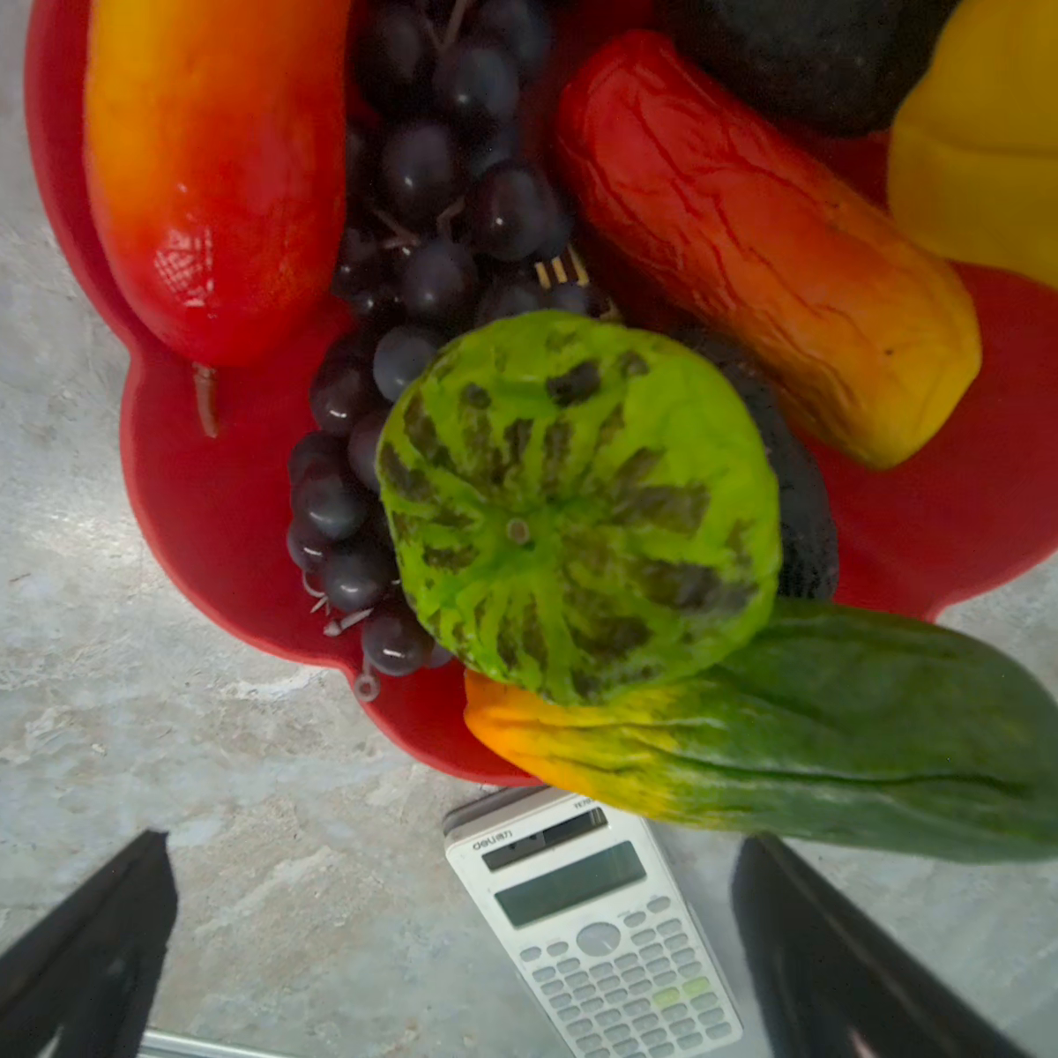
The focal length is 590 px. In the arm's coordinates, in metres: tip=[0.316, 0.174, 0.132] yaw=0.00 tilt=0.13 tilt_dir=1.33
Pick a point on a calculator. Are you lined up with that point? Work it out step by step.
Calculator: pixel (599, 924)
Going straight down, the gripper lands at: (442, 660)
Offset right in the image ≈ 0.066 m
Offset up in the image ≈ -0.151 m
Image right, in the arm's axes = (cos(yaw), sin(yaw)) = (cos(0.00), sin(0.00)) = (1.000, 0.000)
Image up, in the arm's axes = (-sin(yaw), cos(yaw)) = (0.000, 1.000)
Move = offset right × image right + offset up × image up = 0.066 × (1.000, 0.000) + (-0.151) × (0.000, 1.000) = (0.066, -0.151) m
Goal = tip + move = (0.316, 0.174) + (0.066, -0.151) = (0.382, 0.023) m
Length of the move = √(0.066² + (-0.151)²) = 0.165 m
Lined up (within 0.02 m)? 0.165 ≥ 0.02, so no
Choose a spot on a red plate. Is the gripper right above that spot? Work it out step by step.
Red plate: pixel (204, 512)
Going straight down, the gripper lands at: (442, 660)
Offset right in the image ≈ -0.061 m
Offset up in the image ≈ 0.032 m
Image right, in the arm's axes = (cos(yaw), sin(yaw)) = (cos(0.00), sin(0.00)) = (1.000, 0.000)
Image up, in the arm's axes = (-sin(yaw), cos(yaw)) = (0.000, 1.000)
Move = offset right × image right + offset up × image up = -0.061 × (1.000, 0.000) + 0.032 × (0.000, 1.000) = (-0.061, 0.032) m
Goal = tip + move = (0.316, 0.174) + (-0.061, 0.032) = (0.255, 0.206) m
Length of the move = √((-0.061)² + 0.032²) = 0.069 m
Lined up (within 0.02 m)? 0.069 ≥ 0.02, so no
